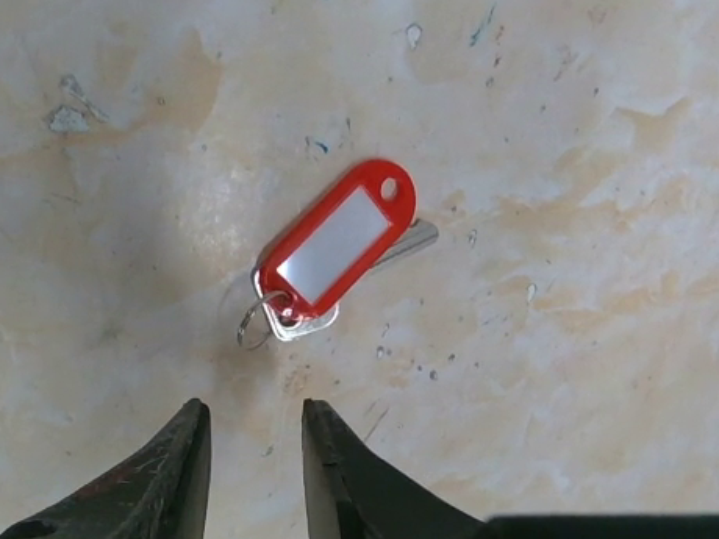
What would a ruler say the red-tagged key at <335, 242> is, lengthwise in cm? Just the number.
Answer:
4.9
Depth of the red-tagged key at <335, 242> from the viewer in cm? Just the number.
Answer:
15.9
